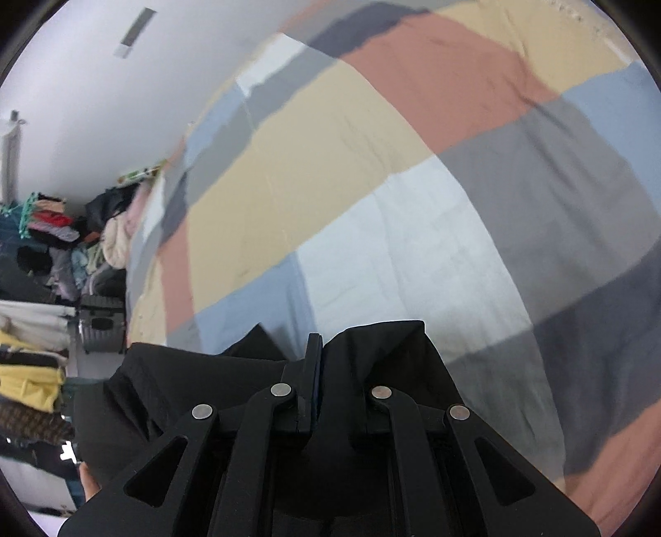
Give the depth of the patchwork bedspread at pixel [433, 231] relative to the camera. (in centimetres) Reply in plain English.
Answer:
The patchwork bedspread at pixel [433, 231] lies at roughly 17.7 cm from the camera.
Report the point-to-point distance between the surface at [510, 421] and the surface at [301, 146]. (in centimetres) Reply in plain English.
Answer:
The distance separating the surface at [510, 421] and the surface at [301, 146] is roughly 34.2 cm.
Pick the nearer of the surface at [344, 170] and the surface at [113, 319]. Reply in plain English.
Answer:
Between the surface at [344, 170] and the surface at [113, 319], the one closer to the camera is the surface at [344, 170].
